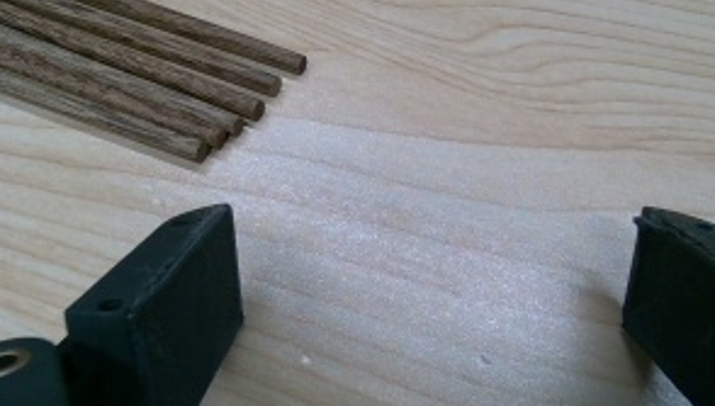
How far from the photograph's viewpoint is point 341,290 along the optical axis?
105 mm

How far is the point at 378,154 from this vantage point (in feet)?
0.40

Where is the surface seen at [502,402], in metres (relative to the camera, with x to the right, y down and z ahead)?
(0.026, 0.036, 0.093)

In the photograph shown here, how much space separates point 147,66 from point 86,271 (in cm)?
5.2

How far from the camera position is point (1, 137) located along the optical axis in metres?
0.13

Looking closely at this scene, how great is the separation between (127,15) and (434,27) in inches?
3.16

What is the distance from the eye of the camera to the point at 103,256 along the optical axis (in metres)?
0.11

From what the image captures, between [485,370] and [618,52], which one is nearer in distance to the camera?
[485,370]

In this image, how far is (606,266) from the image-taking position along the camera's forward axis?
0.10 m

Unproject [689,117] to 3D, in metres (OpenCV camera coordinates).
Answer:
(0.079, -0.020, 0.121)

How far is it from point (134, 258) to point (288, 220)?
0.141 feet

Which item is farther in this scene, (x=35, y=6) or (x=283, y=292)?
(x=35, y=6)

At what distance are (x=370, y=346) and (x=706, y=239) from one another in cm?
5.9

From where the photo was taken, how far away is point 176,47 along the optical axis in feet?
0.45

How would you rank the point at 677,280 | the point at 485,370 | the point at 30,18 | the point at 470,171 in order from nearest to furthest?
1. the point at 677,280
2. the point at 485,370
3. the point at 470,171
4. the point at 30,18

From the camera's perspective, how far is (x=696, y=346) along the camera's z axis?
0.07 m

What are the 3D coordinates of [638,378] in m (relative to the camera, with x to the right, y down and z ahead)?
(0.052, 0.033, 0.094)

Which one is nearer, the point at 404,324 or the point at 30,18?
the point at 404,324

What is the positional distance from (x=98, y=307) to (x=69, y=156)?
74 mm

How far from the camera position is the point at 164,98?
127 mm

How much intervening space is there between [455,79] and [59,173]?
3.70 inches

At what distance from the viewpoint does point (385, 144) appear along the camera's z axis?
12.2 centimetres

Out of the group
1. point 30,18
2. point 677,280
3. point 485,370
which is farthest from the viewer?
point 30,18
